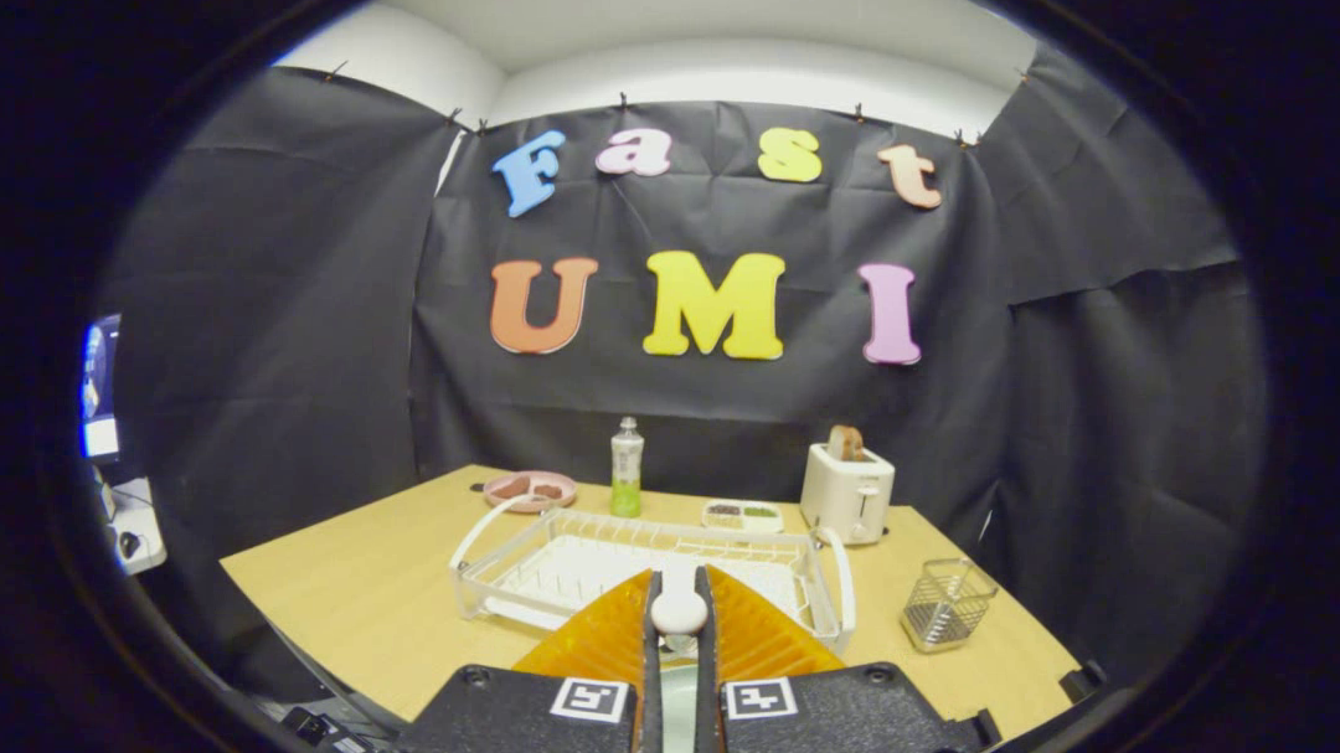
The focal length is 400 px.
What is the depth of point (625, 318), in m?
0.983
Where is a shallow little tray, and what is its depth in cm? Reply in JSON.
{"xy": [742, 515], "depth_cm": 77.0}
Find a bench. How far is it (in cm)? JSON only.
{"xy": [372, 592], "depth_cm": 33.5}
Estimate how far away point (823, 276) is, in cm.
95.0
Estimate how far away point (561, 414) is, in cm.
100.8
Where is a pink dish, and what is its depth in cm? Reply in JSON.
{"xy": [530, 481], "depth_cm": 84.0}
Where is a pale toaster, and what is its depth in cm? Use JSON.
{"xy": [848, 493], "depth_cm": 62.8}
